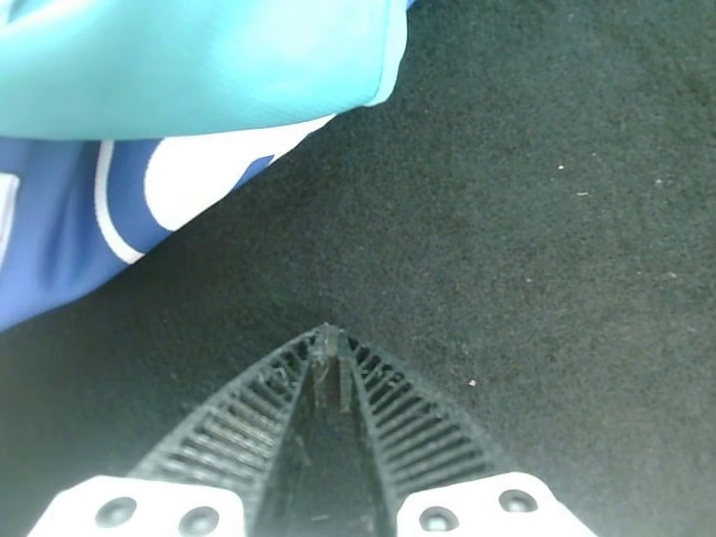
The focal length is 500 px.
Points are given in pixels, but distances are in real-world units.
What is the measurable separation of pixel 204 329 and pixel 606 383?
126 millimetres

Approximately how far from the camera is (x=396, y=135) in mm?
166

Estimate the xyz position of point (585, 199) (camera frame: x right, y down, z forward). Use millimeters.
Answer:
(67, -22, 159)

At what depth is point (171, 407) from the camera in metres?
0.161

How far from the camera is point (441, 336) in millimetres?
157

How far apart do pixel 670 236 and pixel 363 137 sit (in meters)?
0.101

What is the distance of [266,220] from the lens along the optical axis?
0.166m

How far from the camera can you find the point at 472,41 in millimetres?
169

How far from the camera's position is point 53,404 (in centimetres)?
16.2

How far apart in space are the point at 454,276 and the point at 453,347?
22mm

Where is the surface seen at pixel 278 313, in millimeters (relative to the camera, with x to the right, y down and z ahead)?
(-30, 14, 161)

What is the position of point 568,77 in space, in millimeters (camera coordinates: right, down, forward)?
(64, -62, 165)

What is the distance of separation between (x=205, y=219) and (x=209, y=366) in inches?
1.89

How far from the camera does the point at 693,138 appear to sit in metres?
0.159

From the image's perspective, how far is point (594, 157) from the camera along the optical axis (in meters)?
0.161

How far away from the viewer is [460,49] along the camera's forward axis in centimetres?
16.9

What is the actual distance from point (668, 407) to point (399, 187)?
0.105 m
